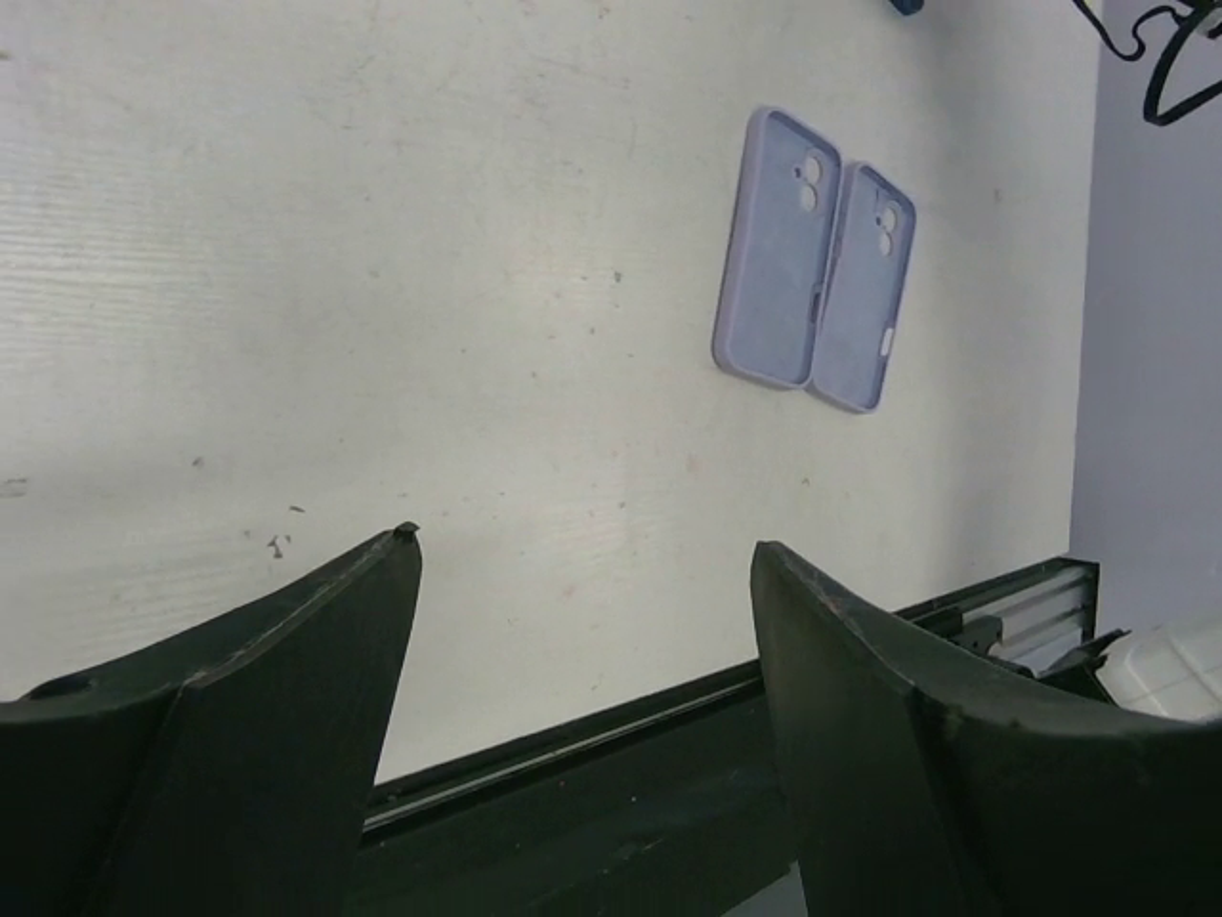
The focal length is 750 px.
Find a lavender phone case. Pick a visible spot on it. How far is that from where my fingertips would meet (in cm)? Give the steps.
Where the fingertips would meet: pixel (581, 553), depth: about 14.9 cm
Lavender phone case: pixel (791, 167), depth: about 43.8 cm
Forward = object depth - fingertip depth = 43.8 - 14.9 = 28.9 cm
Right of the fingertips: about 11.3 cm
Down from the fingertips: about -19.3 cm
Total distance = sqrt(forward^2 + right^2 + down^2) = sqrt(28.9^2 + 11.3^2 + (-19.3)^2) = 36.5 cm
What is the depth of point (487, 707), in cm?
34.8
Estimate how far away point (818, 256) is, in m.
0.460
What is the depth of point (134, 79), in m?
0.243
